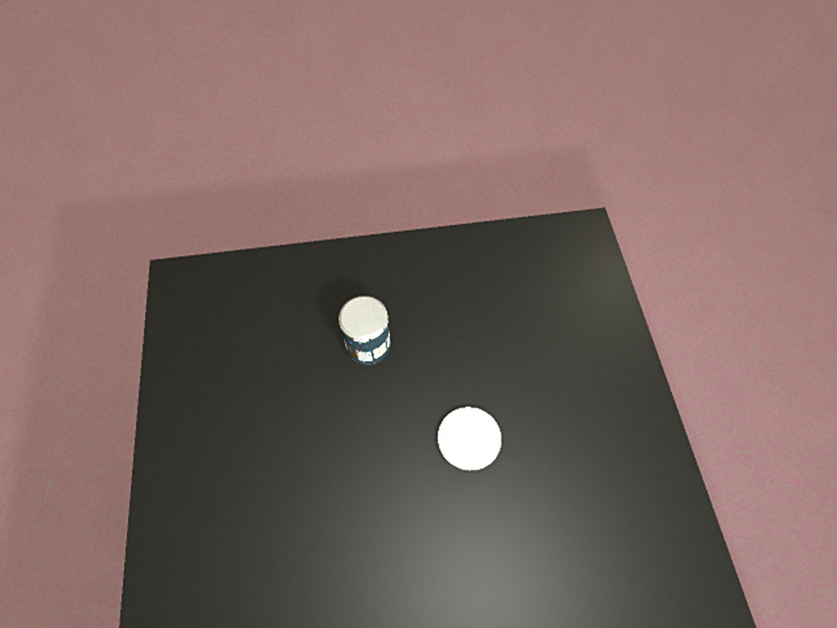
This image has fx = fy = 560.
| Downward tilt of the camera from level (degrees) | 63 |
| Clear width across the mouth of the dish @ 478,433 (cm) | 9.3 |
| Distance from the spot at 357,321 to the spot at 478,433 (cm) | 25.7 |
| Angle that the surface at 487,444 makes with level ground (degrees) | 0 |
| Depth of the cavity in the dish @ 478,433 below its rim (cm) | 1.4 |
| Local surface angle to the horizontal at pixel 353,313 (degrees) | 0 |
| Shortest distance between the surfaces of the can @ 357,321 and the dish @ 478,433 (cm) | 14.5 |
